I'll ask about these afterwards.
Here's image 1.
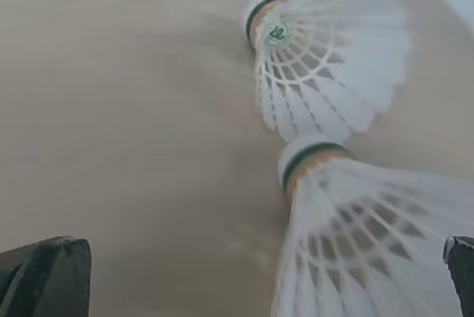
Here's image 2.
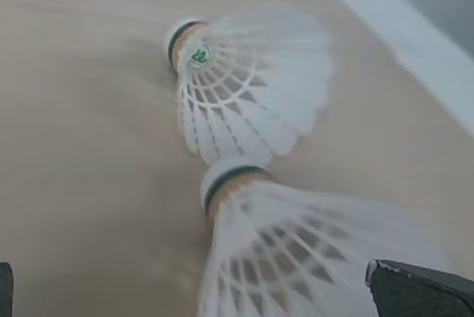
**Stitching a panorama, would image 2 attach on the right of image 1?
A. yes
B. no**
A.

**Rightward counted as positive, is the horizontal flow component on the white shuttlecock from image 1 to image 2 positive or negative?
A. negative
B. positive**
A.

